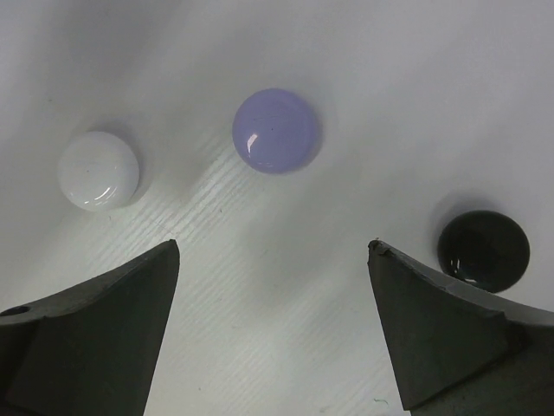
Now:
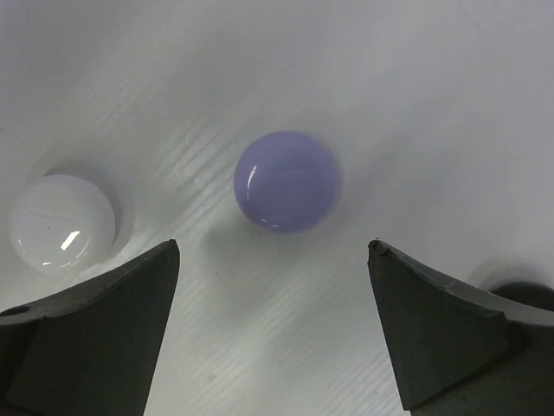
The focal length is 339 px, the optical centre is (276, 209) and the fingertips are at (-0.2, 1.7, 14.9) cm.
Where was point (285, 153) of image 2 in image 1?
[272, 104]
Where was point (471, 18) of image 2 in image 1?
out of view
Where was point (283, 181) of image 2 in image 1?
[271, 126]
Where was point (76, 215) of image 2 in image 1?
[109, 164]
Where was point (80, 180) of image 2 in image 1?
[112, 137]
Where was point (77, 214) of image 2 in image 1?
[110, 163]
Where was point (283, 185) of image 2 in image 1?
[271, 130]
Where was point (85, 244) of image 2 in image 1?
[114, 188]
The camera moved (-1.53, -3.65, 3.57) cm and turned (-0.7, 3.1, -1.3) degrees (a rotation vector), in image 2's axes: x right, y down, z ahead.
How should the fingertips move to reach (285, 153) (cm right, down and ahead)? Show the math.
Match in image 1: (272, 104)
Lens distortion: small
Corrected for the turn = (272, 104) rotated by (0.7, -3.1, 1.3) degrees = (256, 99)
Parallax in y = 99 − 153 = -54 px
Pixels from centre = 99 − 209 = -110 px
Depth = (focal length × move down − pixels from centre × move ahead) ÷ parallax = (339 × (-3.65) − (-110) × 3.57) ÷ (-54) = (-1237.35 − (-392.7)) ÷ (-54) = -844.65 ÷ (-54) = 15.6 cm
Right of the camera = (x − centre x) × depth ÷ focal length = (285 − 276) × 15.6 ÷ 339 = 0.4 cm
Down from the camera = (y − centre y) × depth ÷ focal length = (153 − 209) × 15.6 ÷ 339 = -2.6 cm
Offset = (right, down, depth) − fingertips = (0.4, -2.6, 15.6) − (-0.2, 1.7, 14.9) = (0.6, -4.3, 0.7) cm
Is that point where the fingertips would close? no
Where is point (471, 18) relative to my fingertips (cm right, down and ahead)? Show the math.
Match in image 1: out of view, so can't triangulate
Depth by eye ≈ 16.6 cm
Right of the camera ≈ 9.7 cm
Down from the camera ≈ -9.5 cm
Offset = (right, down, depth) − fingertips = (9.7, -9.5, 16.6) − (-0.2, 1.7, 14.9) = (9.9, -11.2, 1.7) cm
Is that point where the fingertips would close? no
